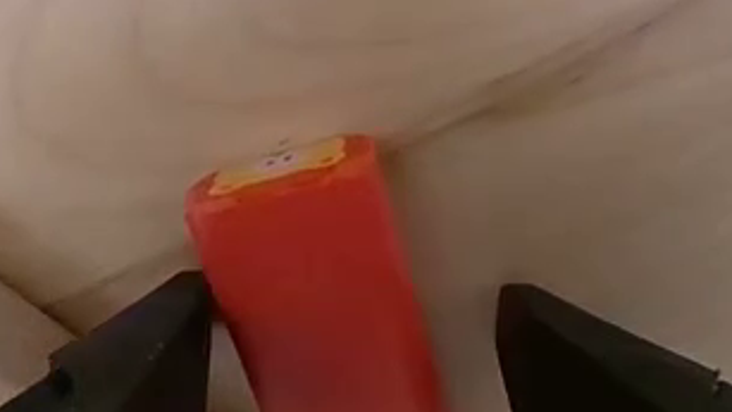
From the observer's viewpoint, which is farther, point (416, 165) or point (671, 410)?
point (416, 165)

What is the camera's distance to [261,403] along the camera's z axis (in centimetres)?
10.1

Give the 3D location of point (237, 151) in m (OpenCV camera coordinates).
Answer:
(-0.017, -0.007, 0.098)

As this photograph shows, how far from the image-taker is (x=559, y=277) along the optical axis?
106mm

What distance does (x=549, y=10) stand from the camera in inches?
3.68

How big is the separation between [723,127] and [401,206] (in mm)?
41

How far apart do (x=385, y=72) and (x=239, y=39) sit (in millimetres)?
18

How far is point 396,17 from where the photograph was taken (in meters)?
0.093

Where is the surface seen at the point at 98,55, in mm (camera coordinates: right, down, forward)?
(-33, -19, 93)

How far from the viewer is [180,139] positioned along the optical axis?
9.7cm

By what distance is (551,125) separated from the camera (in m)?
0.098

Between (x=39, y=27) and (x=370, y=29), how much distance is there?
1.60 inches

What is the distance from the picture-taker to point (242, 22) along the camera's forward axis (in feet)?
0.303

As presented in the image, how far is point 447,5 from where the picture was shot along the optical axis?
9.3 centimetres

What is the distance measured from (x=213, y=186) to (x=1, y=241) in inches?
1.27

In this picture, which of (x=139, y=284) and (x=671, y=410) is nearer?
(x=671, y=410)

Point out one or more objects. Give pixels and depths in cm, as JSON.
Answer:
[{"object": "red block", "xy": [323, 346], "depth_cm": 9.7}]
